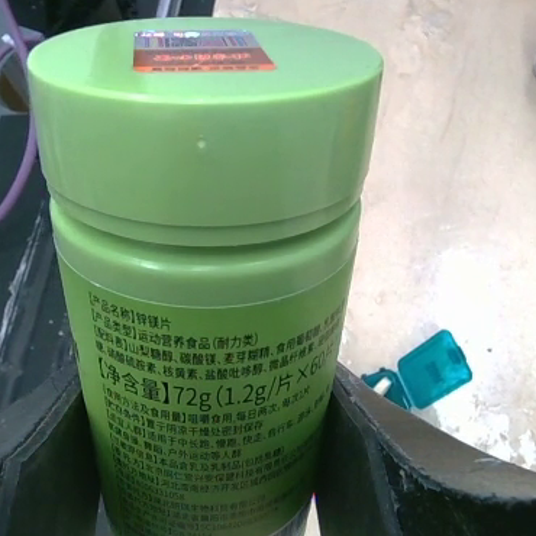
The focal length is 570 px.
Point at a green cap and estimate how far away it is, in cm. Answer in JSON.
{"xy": [189, 131], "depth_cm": 6.1}
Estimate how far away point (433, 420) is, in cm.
30.6
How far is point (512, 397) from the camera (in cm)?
30.2
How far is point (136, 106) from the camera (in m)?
0.061
